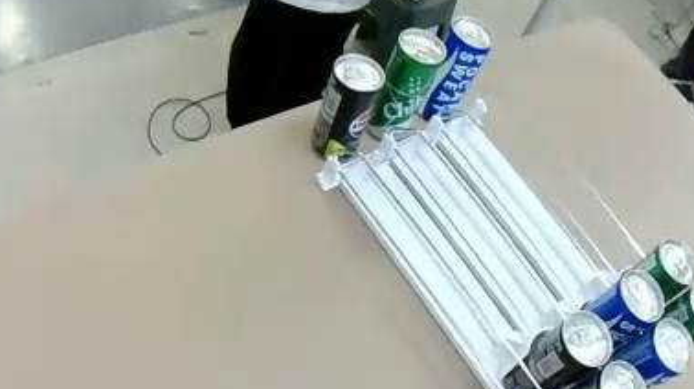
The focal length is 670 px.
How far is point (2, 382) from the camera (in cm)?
53.6
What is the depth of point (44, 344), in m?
0.560
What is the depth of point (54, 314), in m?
0.575
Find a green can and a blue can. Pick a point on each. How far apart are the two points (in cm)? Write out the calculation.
Green can: at (417, 55), depth ≈ 63.9 cm
Blue can: at (630, 307), depth ≈ 53.1 cm
Gap across the image ≈ 30.1 cm
Depth gap = 63.9 - 53.1 = 10.8 cm
Distance = √(gap across the image² + depth gap²) = √(30.1² + 10.8²) = 32.0 cm
